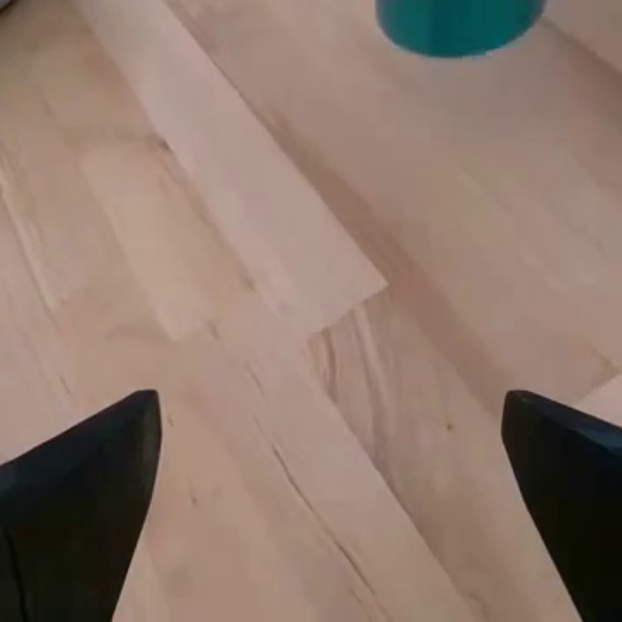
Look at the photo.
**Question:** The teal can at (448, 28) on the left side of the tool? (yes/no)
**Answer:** No

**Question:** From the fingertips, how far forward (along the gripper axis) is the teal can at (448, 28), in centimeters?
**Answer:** 11.0 cm

